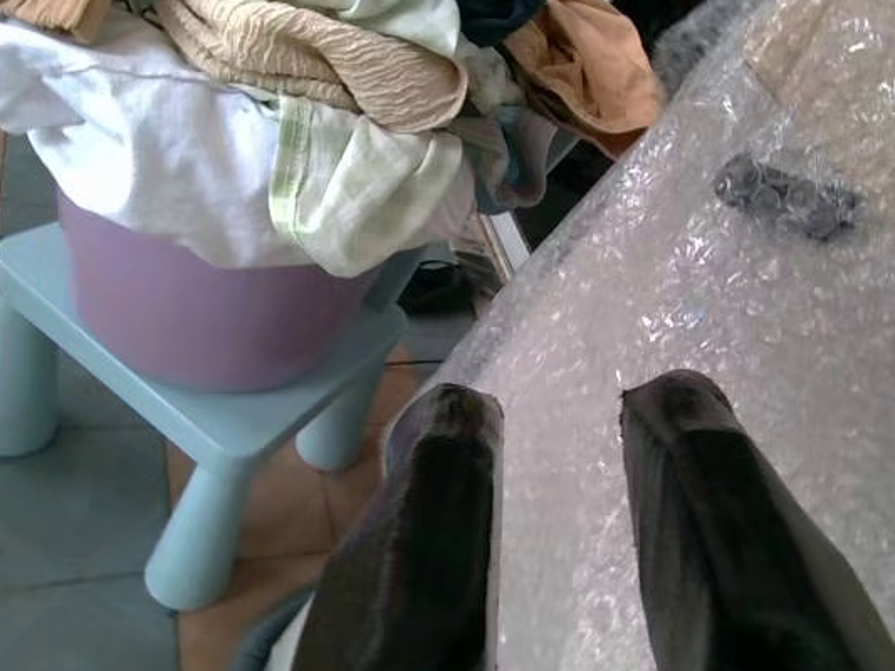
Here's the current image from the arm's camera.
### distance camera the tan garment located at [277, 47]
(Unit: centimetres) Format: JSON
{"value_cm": 32.4}

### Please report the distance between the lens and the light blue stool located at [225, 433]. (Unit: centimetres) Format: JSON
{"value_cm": 53.3}

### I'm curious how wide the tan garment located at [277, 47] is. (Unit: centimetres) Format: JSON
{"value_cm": 4.0}

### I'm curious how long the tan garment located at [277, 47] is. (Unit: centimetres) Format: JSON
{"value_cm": 15.2}

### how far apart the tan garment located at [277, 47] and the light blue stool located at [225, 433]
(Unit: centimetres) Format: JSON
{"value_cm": 31.6}

